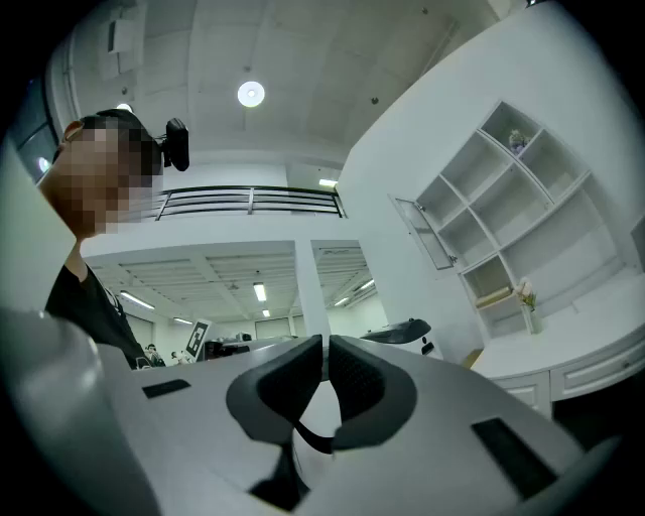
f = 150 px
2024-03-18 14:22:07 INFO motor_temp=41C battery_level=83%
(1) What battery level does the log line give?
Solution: 83%
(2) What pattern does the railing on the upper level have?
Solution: It has several parallel horizontal bars.
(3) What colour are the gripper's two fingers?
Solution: Black
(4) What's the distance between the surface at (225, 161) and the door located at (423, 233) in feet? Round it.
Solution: 14
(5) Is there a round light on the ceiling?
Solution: Yes, a bright round light is on the ceiling.
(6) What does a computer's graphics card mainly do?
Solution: It mainly produces the images that are shown on the screen.
